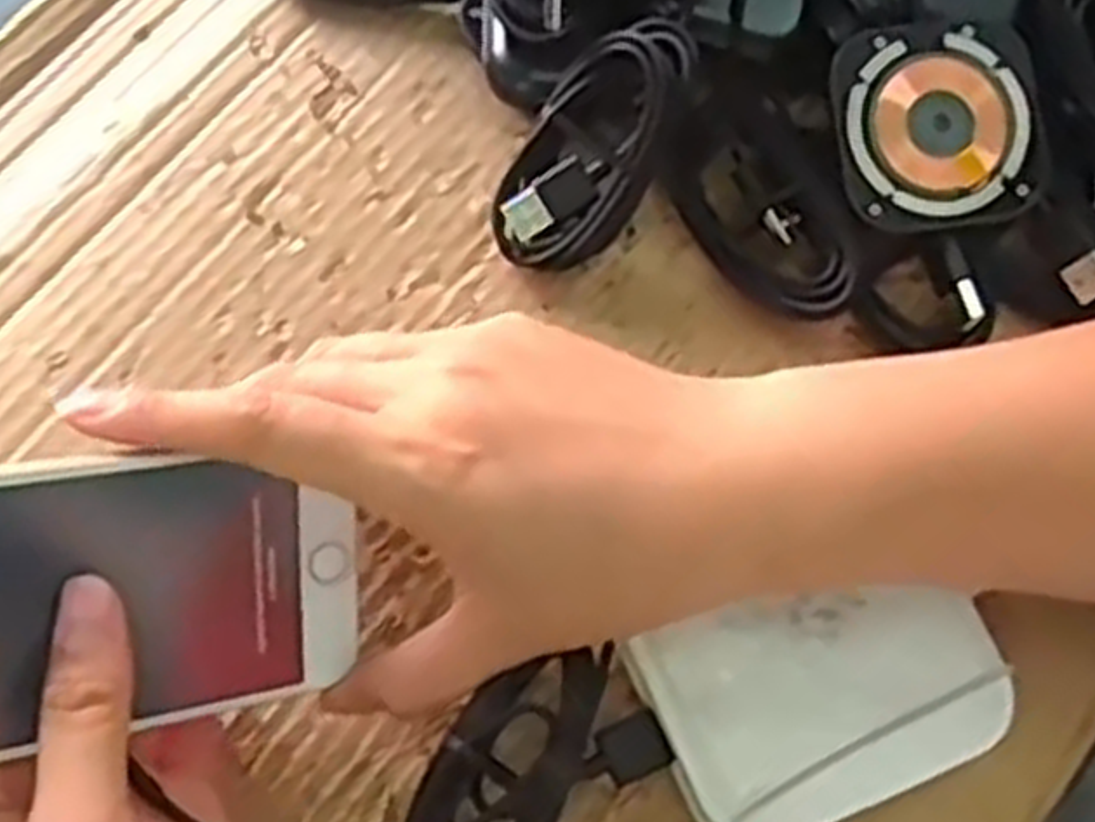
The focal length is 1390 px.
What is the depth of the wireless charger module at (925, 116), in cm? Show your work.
Opposite edges: (835, 130), (1042, 130)
True size: about 6.1 cm
Apparent size = 1042 - 835 = 207 px
Depth = focal length * true size / apparent size = 1390 * 6.1 / 207 = 41.0 cm
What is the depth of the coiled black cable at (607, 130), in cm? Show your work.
Opposite edges: (664, 20), (529, 268)
True size: about 8.4 cm
Apparent size = sqrt((664 - 529)^2 + (268 - 20)^2) = 282 px
Depth = focal length * true size / apparent size = 1390 * 8.4 / 282 = 41.4 cm
